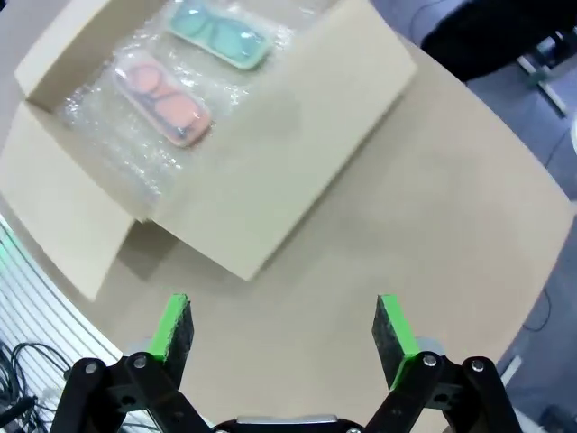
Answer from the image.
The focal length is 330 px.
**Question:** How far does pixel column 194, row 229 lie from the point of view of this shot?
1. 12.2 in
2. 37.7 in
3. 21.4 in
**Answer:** 1

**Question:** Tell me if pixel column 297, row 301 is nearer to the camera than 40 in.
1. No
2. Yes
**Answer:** 2

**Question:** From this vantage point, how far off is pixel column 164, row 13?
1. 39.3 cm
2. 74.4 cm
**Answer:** 1

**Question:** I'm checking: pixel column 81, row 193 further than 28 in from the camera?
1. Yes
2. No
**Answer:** 2

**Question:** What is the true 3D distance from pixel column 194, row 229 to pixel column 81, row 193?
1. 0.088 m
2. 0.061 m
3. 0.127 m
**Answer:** 3

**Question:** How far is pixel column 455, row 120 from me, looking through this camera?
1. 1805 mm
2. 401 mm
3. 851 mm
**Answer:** 2

